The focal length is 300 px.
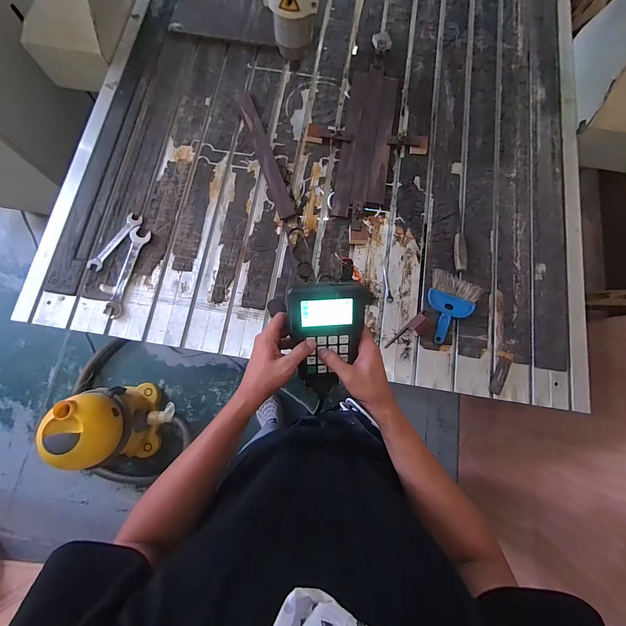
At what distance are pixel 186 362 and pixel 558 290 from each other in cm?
149.0

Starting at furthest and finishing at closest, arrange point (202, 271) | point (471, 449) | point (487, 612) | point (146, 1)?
point (471, 449) > point (146, 1) > point (202, 271) > point (487, 612)

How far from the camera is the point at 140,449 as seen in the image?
1359 millimetres

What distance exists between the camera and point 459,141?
0.93 metres

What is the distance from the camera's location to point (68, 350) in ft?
4.91

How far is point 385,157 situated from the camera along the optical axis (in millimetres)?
903

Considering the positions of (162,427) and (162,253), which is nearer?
(162,253)

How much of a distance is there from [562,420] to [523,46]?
1.28 m

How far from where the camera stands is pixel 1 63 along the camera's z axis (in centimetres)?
102.8

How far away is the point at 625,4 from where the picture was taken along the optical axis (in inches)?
33.19

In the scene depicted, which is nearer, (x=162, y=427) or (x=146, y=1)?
(x=146, y=1)

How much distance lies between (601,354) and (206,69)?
159.6 centimetres

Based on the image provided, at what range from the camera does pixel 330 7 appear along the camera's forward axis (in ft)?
3.44

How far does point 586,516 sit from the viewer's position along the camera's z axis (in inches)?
36.35

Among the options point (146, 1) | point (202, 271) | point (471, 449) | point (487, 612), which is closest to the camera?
point (487, 612)

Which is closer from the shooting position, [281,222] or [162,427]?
[281,222]

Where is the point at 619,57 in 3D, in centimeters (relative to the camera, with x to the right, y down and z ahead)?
(85.4, -71.0, 83.7)

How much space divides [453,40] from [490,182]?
1.799 ft

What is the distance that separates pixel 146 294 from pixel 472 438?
56.16 inches

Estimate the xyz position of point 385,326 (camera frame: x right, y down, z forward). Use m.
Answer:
(0.193, 0.036, 0.802)

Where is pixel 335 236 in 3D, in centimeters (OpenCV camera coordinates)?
(6.4, -21.7, 85.0)

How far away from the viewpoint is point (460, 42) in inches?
39.91

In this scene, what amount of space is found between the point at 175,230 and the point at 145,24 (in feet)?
2.57
